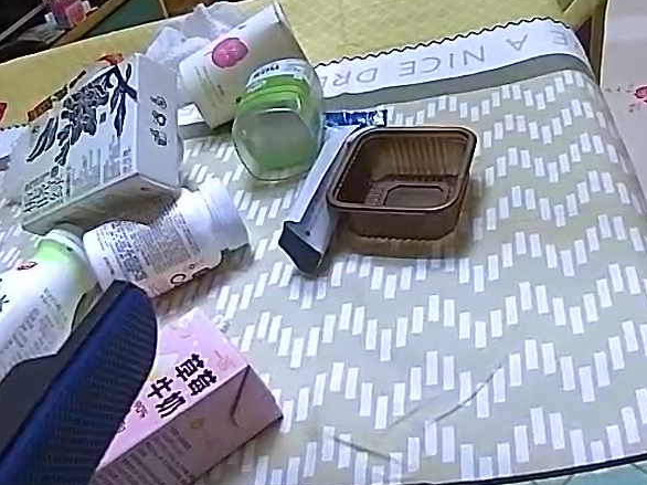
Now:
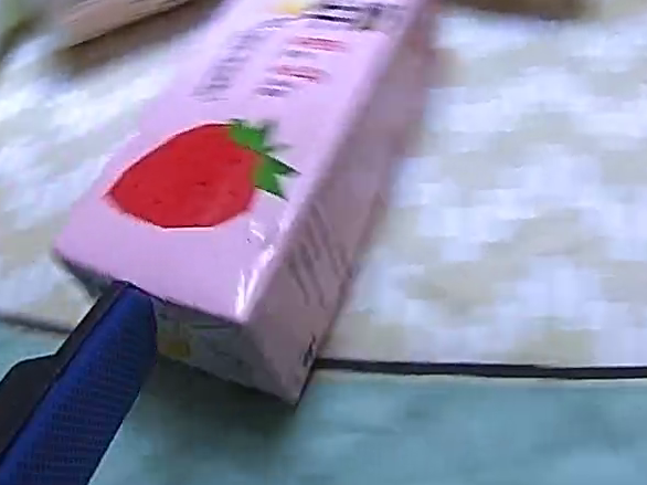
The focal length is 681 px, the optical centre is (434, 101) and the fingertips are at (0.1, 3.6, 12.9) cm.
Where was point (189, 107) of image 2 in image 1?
[207, 349]
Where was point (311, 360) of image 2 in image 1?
out of view
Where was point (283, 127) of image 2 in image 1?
[265, 360]
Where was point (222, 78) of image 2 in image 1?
[223, 342]
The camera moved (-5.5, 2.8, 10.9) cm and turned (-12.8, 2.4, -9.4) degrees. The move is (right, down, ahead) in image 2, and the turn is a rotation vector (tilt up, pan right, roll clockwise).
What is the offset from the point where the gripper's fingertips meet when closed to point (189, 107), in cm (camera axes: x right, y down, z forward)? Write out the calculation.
Same point in image 1: (207, 349)
Lens distortion: too large to triangulate
Depth: about 14.3 cm
Right of the camera: about -5.4 cm
Down from the camera: about 0.1 cm
From the fingertips = (right, down, depth) - fingertips = (-5.4, 0.1, 14.3) - (0.1, 3.6, 12.9) = (-5.5, -3.5, 1.4) cm
If I closed now, would that point be between the fingertips? no
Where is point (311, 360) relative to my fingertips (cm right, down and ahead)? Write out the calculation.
Same point in image 1: out of view, so can't triangulate
Depth: about 13.6 cm
Right of the camera: about -2.6 cm
Down from the camera: about 5.5 cm
From the fingertips = (right, down, depth) - fingertips = (-2.6, 5.5, 13.6) - (0.1, 3.6, 12.9) = (-2.7, 1.9, 0.7) cm
If I closed now, would that point be between the fingertips? no
